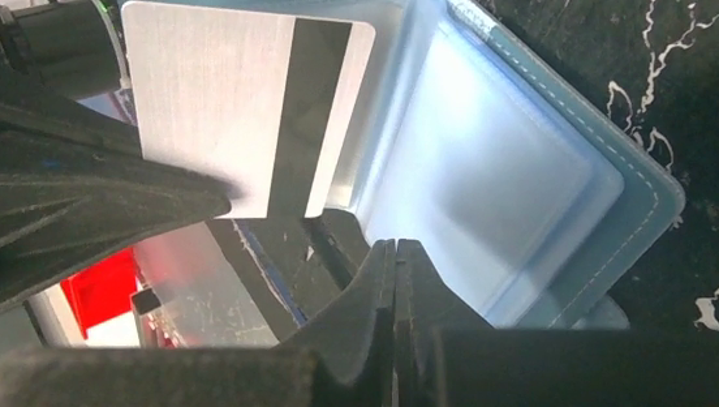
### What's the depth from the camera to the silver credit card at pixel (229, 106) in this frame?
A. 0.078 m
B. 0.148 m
B

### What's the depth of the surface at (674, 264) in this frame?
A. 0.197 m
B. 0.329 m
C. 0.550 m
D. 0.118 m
D

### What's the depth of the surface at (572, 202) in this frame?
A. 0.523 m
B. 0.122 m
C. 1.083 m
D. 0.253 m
B

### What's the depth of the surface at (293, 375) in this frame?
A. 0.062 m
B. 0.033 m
B

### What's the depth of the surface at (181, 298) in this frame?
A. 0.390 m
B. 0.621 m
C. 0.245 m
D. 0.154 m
B

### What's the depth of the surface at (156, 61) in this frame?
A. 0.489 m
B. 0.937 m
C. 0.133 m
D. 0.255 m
C

